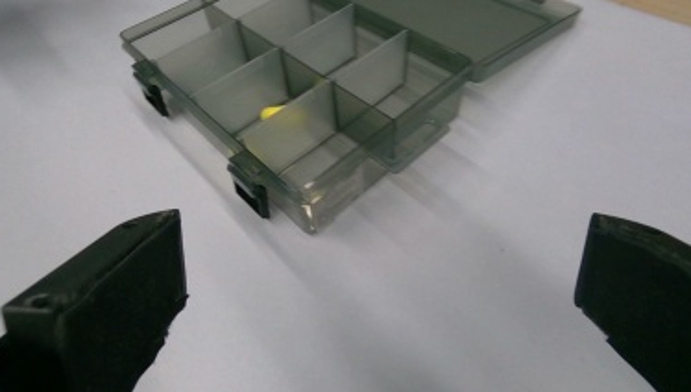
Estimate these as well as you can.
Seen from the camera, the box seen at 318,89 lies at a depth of 22.0 centimeters.
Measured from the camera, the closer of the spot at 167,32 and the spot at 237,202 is the spot at 237,202.
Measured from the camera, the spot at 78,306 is 5.6 centimeters away.
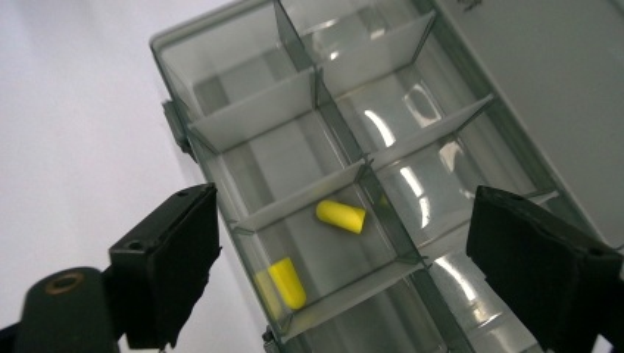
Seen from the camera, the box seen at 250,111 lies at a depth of 15.1 centimeters.
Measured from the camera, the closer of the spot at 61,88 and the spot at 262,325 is the spot at 262,325.
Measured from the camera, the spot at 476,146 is 17.6 centimeters away.
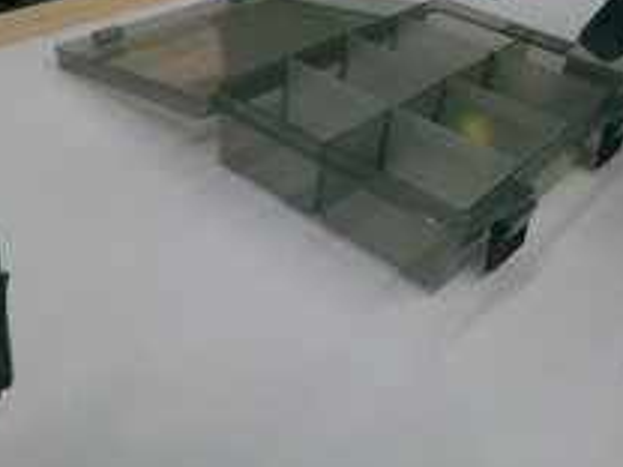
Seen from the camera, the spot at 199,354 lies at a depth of 22.9 centimeters.
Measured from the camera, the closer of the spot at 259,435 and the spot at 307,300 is the spot at 259,435.
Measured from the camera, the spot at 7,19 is 44.4 centimeters away.
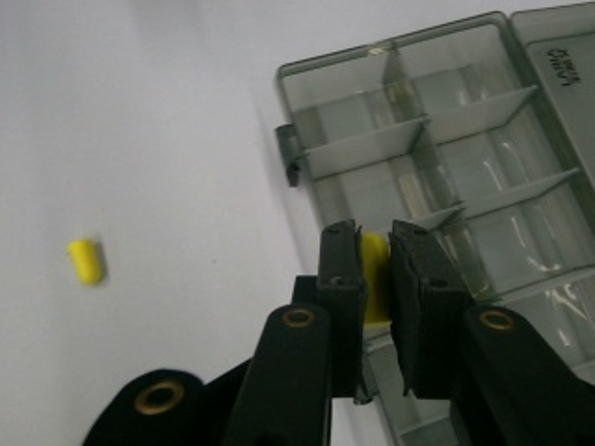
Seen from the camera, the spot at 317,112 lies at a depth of 24.8 centimeters.
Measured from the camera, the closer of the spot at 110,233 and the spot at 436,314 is the spot at 436,314.
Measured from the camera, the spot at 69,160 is 25.4 centimeters away.
